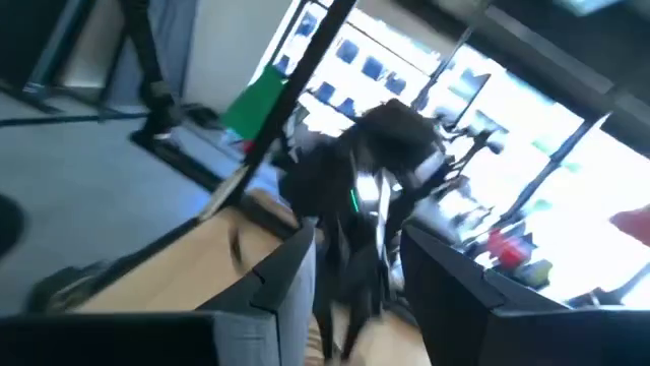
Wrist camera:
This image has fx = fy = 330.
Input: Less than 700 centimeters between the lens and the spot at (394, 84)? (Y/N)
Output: Y.
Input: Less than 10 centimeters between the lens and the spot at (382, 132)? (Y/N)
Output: N.
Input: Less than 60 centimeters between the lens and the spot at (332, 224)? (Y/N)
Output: Y.
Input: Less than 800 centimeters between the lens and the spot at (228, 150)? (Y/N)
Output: Y.
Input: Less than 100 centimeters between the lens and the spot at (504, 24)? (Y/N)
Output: N.
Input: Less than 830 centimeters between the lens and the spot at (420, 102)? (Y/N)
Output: Y.
